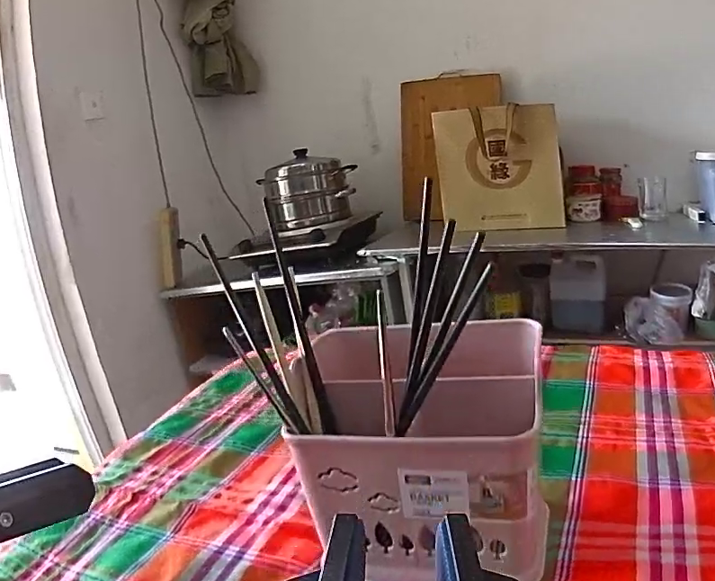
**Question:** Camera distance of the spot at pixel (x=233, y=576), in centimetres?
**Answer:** I'd say 33cm.

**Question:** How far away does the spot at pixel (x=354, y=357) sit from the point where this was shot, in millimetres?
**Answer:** About 375mm.

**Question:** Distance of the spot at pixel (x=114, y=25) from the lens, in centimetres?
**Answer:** 139cm from the camera.

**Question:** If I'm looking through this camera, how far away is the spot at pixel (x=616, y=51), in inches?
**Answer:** Depth: 53in.

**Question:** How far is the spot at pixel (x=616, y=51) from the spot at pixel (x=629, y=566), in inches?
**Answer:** Approximately 59in.

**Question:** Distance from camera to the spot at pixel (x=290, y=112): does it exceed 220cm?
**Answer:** no

